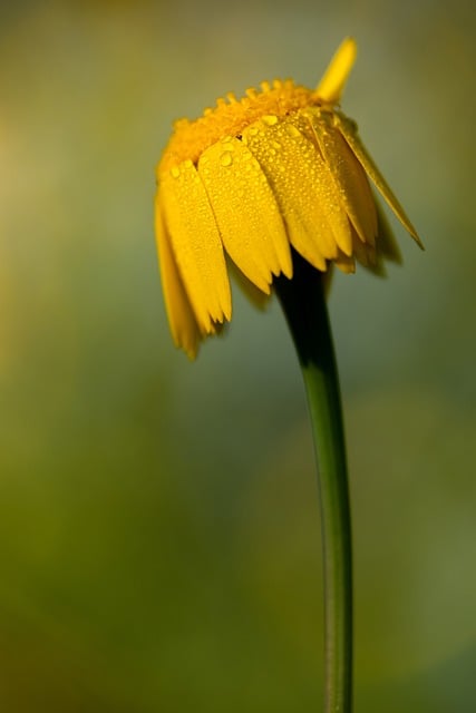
max dimension of the yellow disc florets at [234, 118]: 1.4 cm
estimated width of the yellow flower at [264, 196]: 2.6 cm
the yellow petal at [195, 245] observed depth: 12.7 cm
object length the yellow petal at [195, 245]: 1.5 cm
measured depth of the yellow disc florets at [234, 118]: 13.0 cm
point-to-point distance the yellow disc florets at [234, 118]–the yellow petal at [195, 245]: 1.2 cm
the yellow flower at [264, 196] z distance from camera: 12.4 cm
